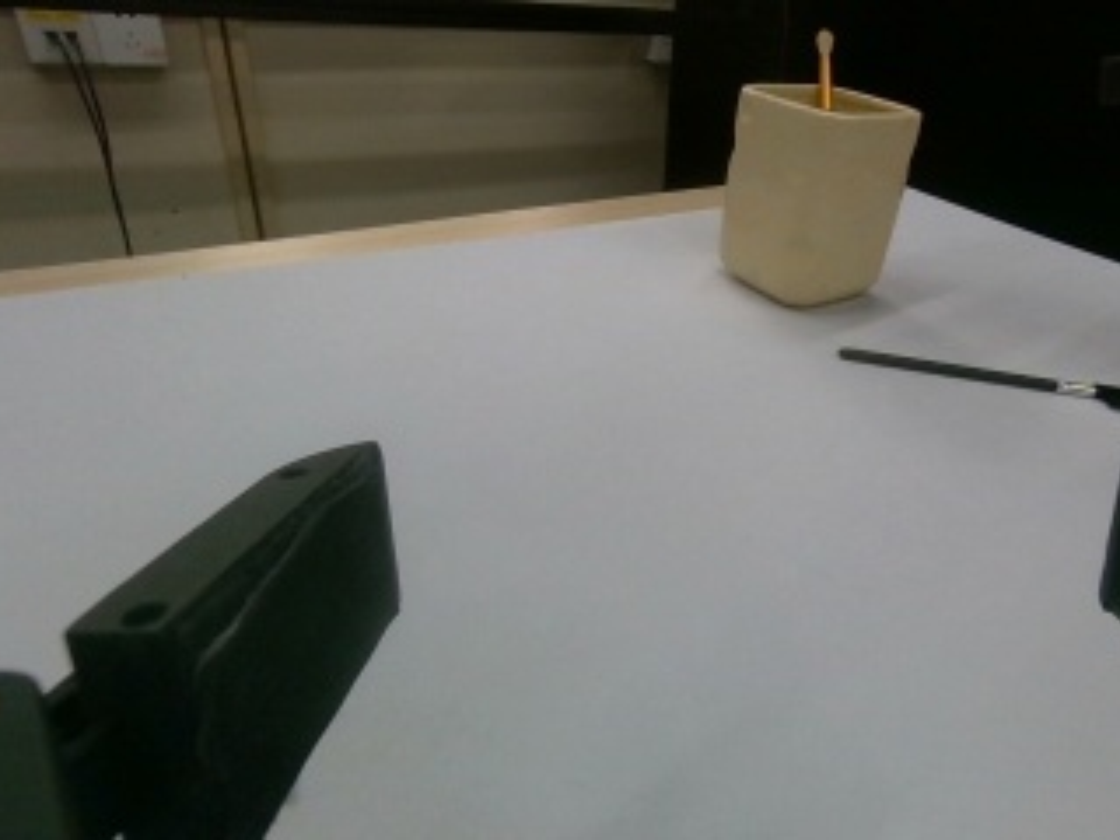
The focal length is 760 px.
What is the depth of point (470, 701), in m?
0.199
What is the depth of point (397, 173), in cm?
148.8
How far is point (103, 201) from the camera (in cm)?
119.8
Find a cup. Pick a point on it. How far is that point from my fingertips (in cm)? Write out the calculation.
Where the fingertips would meet: at (742, 464), depth ~ 11.2 cm
Cup: at (817, 166), depth ~ 39.4 cm
Ahead = object depth - fingertip depth = 39.4 - 11.2 = 28.2 cm
Right of the fingertips ~ 6.6 cm
Down from the fingertips ~ -13.8 cm
Straight-line distance = sqrt(ahead**2 + right**2 + down**2) = sqrt(28.2**2 + 6.6**2 + (-13.8)**2) = 32.1 cm
